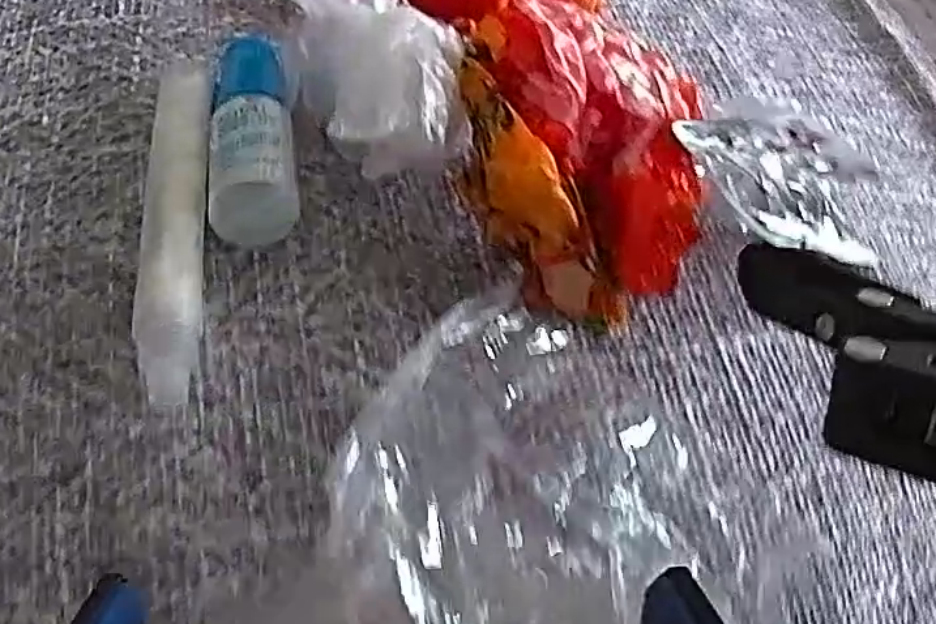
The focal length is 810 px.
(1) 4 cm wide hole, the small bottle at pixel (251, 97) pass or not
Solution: yes
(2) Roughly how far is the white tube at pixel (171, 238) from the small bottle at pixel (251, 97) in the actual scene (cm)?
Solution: 4.0 cm
